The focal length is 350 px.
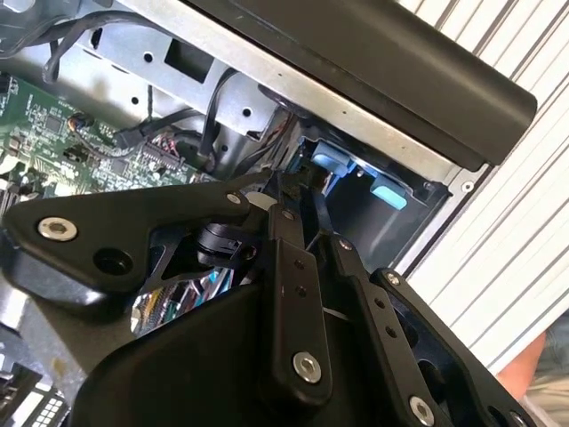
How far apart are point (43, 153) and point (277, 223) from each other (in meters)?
0.279

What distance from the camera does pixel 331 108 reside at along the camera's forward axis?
0.135 meters

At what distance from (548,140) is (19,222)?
1.226 feet

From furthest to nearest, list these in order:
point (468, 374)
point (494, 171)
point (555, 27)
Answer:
1. point (494, 171)
2. point (555, 27)
3. point (468, 374)

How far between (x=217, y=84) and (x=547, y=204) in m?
0.320

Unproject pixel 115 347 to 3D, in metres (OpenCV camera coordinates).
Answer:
(-0.030, 0.024, 0.063)

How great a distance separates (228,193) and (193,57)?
0.123 metres

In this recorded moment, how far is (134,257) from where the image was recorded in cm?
7.1

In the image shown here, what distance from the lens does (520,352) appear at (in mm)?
435

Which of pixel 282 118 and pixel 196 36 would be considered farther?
pixel 282 118

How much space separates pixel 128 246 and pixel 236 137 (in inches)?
9.41

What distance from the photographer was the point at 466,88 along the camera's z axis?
0.130 metres

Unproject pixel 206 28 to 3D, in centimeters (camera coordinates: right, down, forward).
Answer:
(-2.7, -6.5, 12.4)

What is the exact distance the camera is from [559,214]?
1.084 feet

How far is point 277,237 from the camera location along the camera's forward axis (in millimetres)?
100

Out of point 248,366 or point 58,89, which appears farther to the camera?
point 58,89

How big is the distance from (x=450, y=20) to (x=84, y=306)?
0.311m

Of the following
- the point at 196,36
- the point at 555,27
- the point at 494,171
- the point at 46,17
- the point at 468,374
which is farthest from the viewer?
the point at 494,171

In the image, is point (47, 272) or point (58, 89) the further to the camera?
point (58, 89)

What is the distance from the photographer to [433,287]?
14.29 inches

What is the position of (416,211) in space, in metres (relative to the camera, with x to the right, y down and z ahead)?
(0.065, -0.001, 0.172)

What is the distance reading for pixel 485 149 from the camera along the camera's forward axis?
0.137 meters

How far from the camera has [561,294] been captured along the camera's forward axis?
367mm
